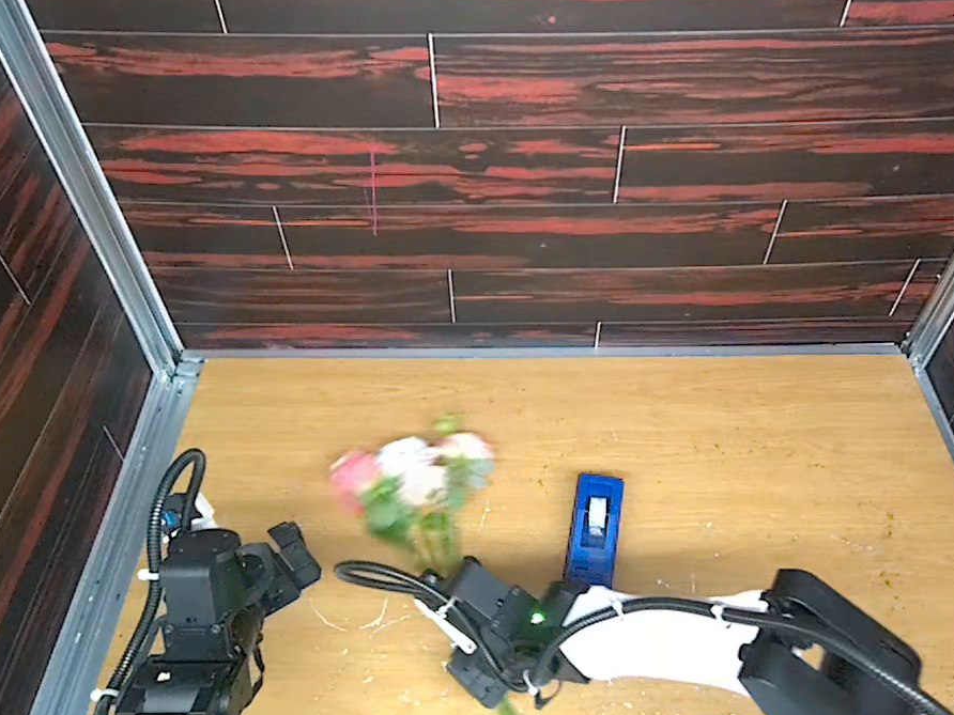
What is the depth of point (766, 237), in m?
1.082
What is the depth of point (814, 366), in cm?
121.6
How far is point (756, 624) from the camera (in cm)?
52.4
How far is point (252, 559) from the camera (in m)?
0.733
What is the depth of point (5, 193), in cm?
87.3
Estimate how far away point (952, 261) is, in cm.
110.9
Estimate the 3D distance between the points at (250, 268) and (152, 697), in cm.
68.7
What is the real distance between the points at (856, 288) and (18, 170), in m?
1.109
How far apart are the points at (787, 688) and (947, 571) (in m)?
0.630
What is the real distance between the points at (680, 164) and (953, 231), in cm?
41.2
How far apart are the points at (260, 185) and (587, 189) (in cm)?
42.1
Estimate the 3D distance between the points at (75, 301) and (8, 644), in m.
0.422
